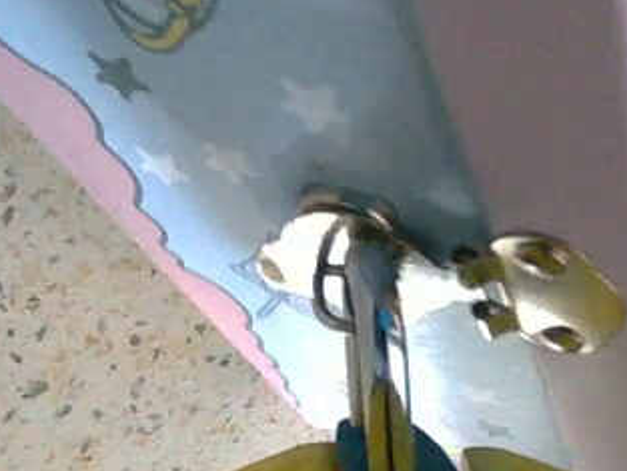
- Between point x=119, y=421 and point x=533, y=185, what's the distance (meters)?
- Approximately 0.111 meters
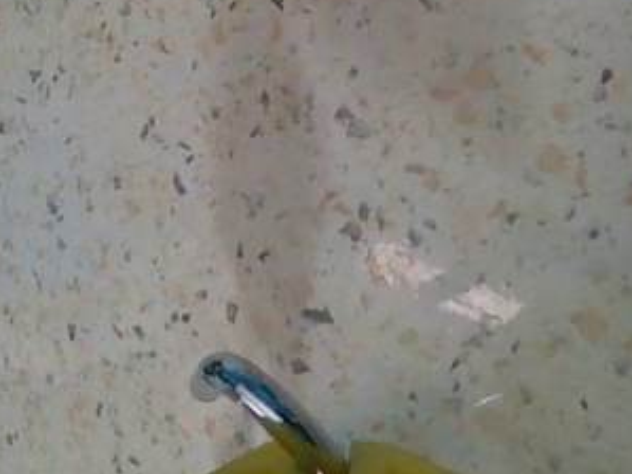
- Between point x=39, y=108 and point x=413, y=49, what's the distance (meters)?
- Approximately 0.088 meters
